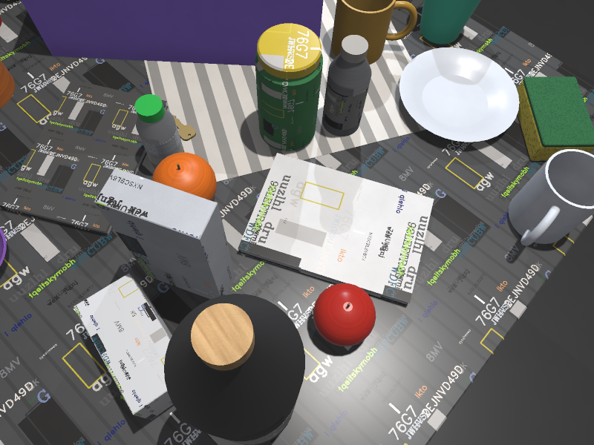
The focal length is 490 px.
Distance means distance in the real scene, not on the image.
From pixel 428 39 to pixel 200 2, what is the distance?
1.129 feet

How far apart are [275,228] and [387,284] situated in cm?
14.7

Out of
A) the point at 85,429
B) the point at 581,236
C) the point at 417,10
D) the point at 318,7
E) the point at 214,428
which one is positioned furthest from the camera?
the point at 581,236

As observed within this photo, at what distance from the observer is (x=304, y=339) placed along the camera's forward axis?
54.7cm

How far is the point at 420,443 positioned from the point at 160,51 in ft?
1.955

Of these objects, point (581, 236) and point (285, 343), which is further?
point (581, 236)

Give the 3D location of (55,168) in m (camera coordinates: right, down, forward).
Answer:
(-0.302, -0.067, 0.615)

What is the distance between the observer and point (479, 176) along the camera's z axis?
0.646m

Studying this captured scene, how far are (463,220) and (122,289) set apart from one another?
1.340ft

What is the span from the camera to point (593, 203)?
0.564 metres

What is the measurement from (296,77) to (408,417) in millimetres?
377

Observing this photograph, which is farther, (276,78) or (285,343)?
(276,78)

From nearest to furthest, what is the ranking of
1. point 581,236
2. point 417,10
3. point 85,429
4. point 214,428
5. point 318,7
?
1. point 214,428
2. point 85,429
3. point 318,7
4. point 417,10
5. point 581,236

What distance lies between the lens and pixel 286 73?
519mm

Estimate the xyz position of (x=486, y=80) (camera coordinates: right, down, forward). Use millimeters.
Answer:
(271, -203, 703)

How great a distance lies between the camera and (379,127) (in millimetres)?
674

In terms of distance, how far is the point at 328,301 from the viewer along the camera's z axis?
20.02 inches

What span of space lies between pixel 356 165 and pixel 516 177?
21.0 cm

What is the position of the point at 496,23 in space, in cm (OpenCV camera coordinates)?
(31.0, -31.0, 76.7)

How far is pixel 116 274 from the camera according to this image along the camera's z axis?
1.877 feet

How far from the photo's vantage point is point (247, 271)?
579 millimetres

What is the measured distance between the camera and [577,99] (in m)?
0.656
